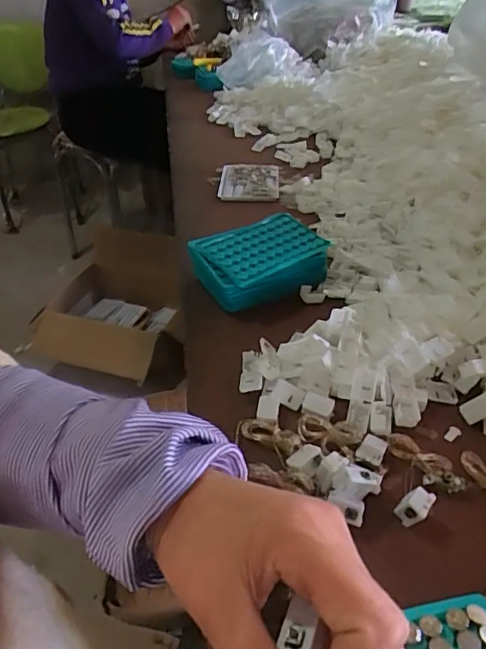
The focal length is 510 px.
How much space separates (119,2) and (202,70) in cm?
62.2

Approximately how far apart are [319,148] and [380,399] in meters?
0.674

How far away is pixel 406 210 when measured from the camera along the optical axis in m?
0.689

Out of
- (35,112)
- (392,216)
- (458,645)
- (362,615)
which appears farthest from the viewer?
(35,112)

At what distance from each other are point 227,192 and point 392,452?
0.576m

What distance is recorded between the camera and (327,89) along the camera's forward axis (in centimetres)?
117.3

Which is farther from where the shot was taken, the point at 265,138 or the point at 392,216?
the point at 265,138

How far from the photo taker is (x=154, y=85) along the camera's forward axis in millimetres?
1761

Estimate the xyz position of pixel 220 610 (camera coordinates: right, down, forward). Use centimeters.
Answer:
(-0.9, 11.0, 19.6)

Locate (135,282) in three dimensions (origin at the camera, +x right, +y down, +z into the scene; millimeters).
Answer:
(-375, -147, 1767)

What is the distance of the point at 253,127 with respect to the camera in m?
1.085

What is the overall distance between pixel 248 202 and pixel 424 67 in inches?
28.74

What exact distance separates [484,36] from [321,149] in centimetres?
38.4

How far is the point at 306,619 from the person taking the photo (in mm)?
201

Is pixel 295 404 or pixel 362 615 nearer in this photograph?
pixel 362 615

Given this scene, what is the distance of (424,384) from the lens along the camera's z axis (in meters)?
0.461

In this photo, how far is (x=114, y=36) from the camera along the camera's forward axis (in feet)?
5.194

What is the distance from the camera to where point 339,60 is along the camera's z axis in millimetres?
1594

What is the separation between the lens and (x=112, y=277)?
1.841 m

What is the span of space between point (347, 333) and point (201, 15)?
6.945 feet

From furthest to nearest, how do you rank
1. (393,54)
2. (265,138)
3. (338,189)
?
(393,54) → (265,138) → (338,189)

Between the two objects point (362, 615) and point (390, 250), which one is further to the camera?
point (390, 250)

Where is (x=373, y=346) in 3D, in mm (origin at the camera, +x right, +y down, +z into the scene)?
(120, 20, 467)
